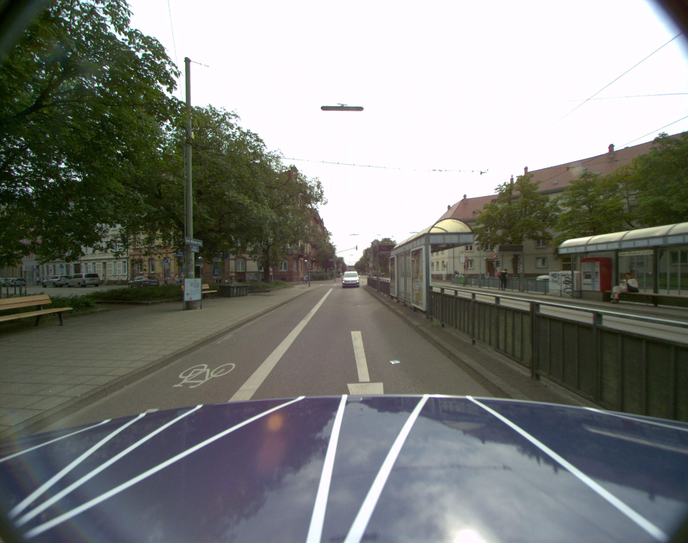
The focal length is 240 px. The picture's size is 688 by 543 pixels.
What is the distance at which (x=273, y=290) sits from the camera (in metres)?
19.4

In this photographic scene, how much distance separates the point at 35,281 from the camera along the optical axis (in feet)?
159

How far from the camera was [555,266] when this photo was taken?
35.7m

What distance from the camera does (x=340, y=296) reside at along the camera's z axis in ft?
54.9

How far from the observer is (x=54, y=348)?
17.0 ft

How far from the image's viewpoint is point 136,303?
11108 millimetres

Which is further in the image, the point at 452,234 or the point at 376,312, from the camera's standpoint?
the point at 376,312

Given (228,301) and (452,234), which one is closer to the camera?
(452,234)

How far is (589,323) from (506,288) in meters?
11.3

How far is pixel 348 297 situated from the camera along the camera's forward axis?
16.0 metres

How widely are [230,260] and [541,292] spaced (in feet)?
113

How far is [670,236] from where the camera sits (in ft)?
25.9

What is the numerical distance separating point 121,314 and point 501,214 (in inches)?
1688

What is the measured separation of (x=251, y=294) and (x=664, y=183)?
3291cm

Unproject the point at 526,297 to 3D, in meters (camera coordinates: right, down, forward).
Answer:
(9.98, 1.26, 13.30)

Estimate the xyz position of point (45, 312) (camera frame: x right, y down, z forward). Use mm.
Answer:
(-8837, 1137, 7121)

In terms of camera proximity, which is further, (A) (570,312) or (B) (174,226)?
(B) (174,226)

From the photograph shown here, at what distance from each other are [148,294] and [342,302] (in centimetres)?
934

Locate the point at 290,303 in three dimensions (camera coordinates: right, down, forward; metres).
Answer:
(-3.22, 1.71, 14.20)

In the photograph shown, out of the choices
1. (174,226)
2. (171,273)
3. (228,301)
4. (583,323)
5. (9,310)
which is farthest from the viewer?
(171,273)

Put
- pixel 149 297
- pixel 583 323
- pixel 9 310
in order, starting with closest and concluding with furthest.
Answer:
pixel 9 310, pixel 583 323, pixel 149 297

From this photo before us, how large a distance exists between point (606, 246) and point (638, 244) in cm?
105

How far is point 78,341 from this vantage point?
5.70 meters
